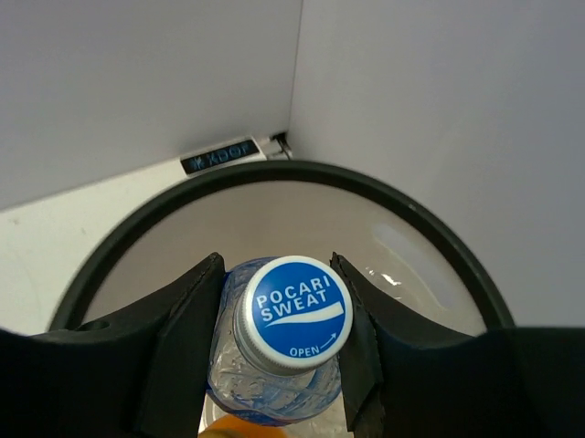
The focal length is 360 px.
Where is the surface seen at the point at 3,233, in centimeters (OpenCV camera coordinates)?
(-34.3, 1.0, 41.9)

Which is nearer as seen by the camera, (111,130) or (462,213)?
(462,213)

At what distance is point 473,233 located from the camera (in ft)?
0.998

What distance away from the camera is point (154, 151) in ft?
1.565

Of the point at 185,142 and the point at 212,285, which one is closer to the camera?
the point at 212,285

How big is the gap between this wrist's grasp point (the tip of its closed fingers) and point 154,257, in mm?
68

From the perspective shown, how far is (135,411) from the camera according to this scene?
6.8cm

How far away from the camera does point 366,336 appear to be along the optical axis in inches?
3.07

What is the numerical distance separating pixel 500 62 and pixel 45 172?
47.2 cm

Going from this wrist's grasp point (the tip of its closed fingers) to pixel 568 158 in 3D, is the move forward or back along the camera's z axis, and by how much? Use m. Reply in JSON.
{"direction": "forward", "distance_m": 0.068}

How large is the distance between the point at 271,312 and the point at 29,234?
45.3cm

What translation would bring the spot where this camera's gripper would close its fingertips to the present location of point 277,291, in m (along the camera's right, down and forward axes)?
(0.002, 0.001, -0.058)

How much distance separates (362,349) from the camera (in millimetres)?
79

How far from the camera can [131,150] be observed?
457 mm

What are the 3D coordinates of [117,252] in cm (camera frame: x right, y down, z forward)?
(-8.1, 1.3, 16.4)

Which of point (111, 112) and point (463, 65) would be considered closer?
point (463, 65)

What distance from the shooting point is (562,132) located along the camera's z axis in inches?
8.48

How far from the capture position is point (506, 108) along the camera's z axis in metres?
0.241

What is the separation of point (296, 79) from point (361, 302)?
17.64 inches

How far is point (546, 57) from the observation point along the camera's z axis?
209 mm

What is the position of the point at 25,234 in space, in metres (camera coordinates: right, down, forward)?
(-0.319, 0.011, 0.421)

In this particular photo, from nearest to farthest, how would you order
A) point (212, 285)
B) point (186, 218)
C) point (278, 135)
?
1. point (212, 285)
2. point (186, 218)
3. point (278, 135)

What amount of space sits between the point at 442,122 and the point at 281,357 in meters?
0.270

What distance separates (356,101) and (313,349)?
0.348 m

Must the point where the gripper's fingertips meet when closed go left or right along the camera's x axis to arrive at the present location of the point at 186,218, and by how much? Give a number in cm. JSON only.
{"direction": "left", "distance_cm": 4.9}

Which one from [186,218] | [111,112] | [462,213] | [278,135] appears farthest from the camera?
[278,135]

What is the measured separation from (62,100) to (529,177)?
43.0cm
